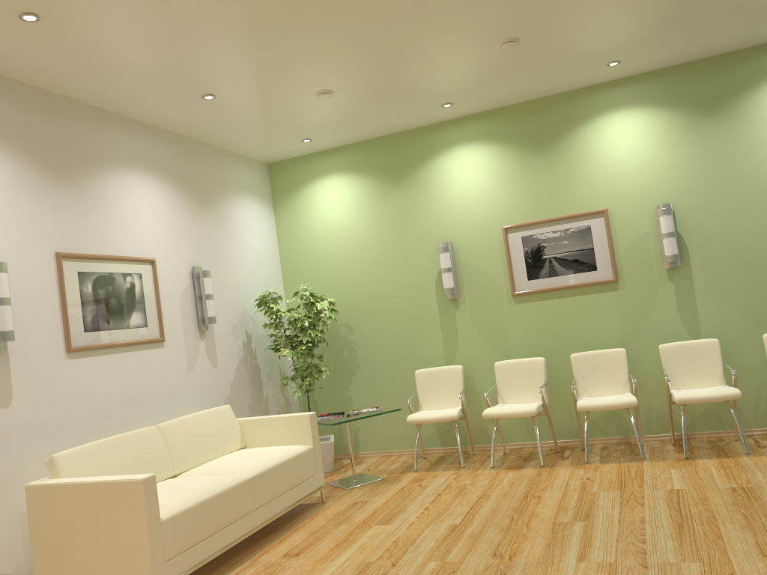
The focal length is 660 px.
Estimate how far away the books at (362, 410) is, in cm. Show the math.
Edge pixels: (346, 413), (382, 408)
Physical size ≈ 33.0 cm
Apparent size = √((382 - 346)² + (413 - 408)²) = 36 px
Depth = focal length × physical size / apparent size = 660 × 33.0 / 36 = 605.0 cm
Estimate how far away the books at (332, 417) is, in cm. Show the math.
Edge pixels: (317, 418), (344, 414)
Physical size ≈ 24.8 cm
Apparent size = √((344 - 317)² + (418 - 414)²) = 27 px
Depth = focal length × physical size / apparent size = 660 × 24.8 / 27 = 606.2 cm
